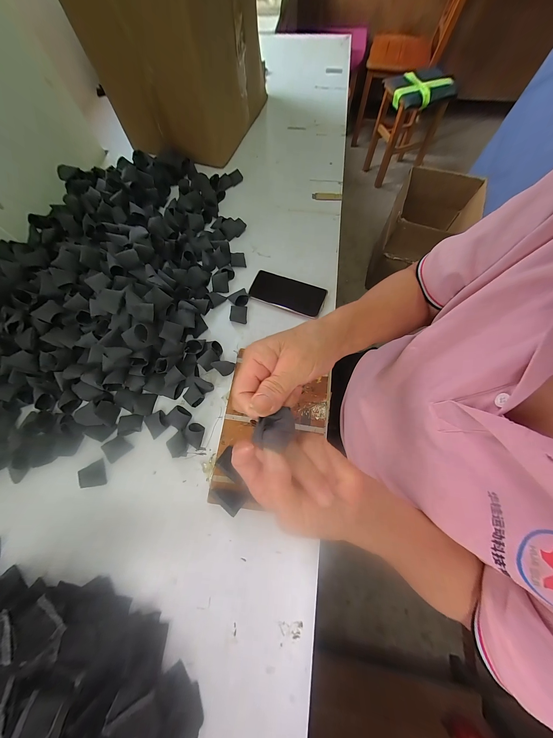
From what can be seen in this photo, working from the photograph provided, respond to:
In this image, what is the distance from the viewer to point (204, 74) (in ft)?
1.921

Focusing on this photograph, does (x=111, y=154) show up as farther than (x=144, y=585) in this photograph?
Yes

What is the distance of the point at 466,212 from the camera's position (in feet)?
3.807

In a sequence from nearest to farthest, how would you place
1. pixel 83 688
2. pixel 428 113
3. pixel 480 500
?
pixel 480 500 → pixel 83 688 → pixel 428 113

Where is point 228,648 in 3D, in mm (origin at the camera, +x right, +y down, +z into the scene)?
(-67, 391, 327)

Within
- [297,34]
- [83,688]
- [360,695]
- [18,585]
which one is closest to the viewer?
[83,688]

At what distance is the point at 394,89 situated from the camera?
1211 millimetres

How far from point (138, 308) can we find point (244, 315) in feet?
0.634

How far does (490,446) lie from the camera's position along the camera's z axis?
19.0 cm

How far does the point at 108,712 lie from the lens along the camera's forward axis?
0.914 feet

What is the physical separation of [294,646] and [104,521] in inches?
13.50

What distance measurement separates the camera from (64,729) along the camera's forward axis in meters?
0.263

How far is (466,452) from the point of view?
20.6 centimetres

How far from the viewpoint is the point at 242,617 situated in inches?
13.39

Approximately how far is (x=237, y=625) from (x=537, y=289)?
1.713 feet

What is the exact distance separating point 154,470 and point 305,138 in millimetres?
966

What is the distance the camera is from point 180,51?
1.784 feet

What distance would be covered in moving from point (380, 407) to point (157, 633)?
17.41 inches

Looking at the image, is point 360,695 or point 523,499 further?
point 360,695

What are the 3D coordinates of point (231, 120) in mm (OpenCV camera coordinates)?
(-134, -743, 697)

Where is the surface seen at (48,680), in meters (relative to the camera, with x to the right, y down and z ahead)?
(-0.271, 0.370, 0.277)

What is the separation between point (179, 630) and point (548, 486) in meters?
0.471

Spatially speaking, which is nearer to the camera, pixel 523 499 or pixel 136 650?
pixel 523 499
